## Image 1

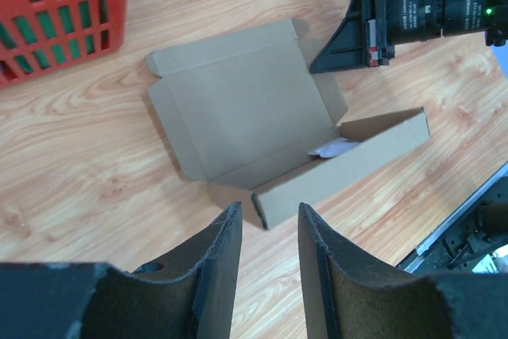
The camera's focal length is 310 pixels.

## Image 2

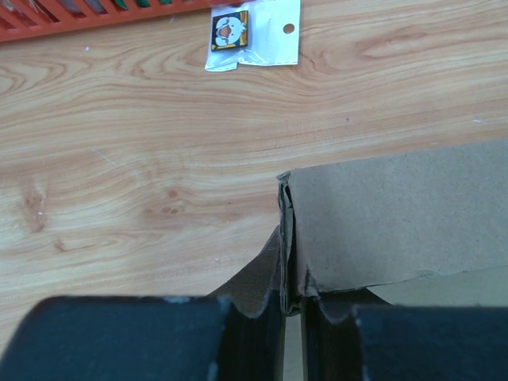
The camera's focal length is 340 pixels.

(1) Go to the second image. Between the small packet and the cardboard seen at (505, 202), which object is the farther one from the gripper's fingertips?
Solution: small packet
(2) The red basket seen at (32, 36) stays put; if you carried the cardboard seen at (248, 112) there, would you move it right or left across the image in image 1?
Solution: left
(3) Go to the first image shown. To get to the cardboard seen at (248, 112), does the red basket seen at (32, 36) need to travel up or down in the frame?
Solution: down
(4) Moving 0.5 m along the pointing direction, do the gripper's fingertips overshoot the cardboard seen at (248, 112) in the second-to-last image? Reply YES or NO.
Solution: YES
